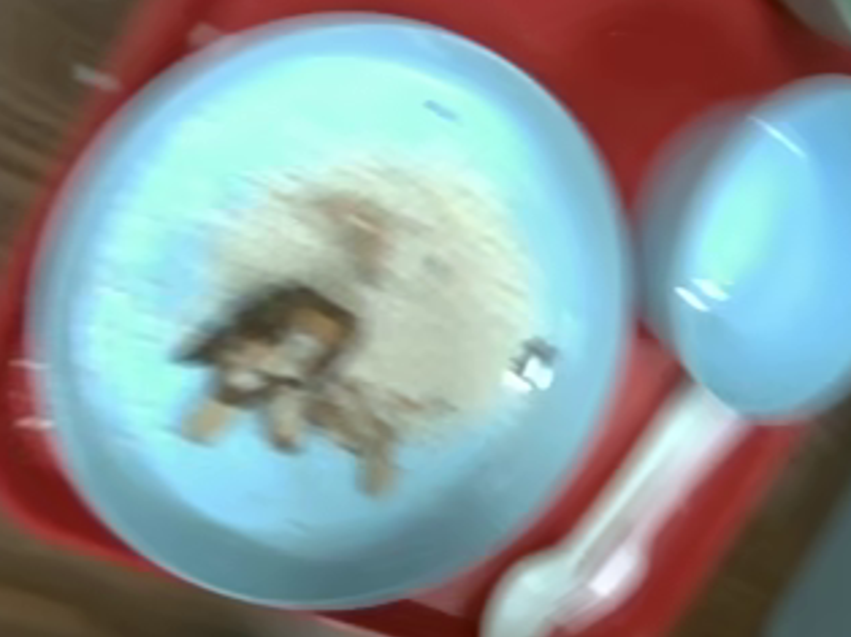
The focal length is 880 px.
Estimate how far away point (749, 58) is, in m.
0.317
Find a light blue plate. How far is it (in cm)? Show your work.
Pixel: (253, 519)
Edges: (214, 590), (445, 35)
Apparent size = sqrt((445 - 214)^2 + (590 - 35)^2) = 601 px
Real size: about 18.1 cm
Distance from the camera = focal length * real size / apparent size = 880 * 18.1 / 601 = 26.5 cm
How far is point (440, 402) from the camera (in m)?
0.303
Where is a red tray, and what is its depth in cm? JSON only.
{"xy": [646, 28], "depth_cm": 29.3}
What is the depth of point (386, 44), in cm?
24.3
